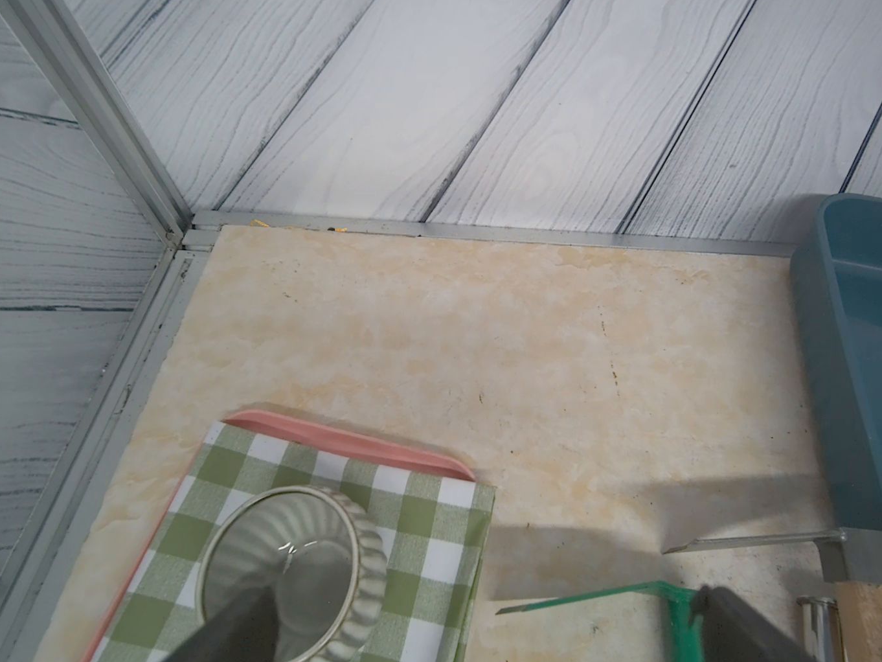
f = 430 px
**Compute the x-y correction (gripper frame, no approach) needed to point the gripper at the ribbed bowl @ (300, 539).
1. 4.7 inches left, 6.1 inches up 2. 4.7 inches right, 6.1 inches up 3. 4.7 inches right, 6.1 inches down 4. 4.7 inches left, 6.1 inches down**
4

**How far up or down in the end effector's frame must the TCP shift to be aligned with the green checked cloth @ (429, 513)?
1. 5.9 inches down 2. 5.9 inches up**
1

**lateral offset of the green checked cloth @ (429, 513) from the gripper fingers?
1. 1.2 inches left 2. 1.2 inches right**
1

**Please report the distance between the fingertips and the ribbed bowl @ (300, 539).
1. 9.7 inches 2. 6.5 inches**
1

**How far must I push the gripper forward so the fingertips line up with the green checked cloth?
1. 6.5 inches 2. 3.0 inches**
1

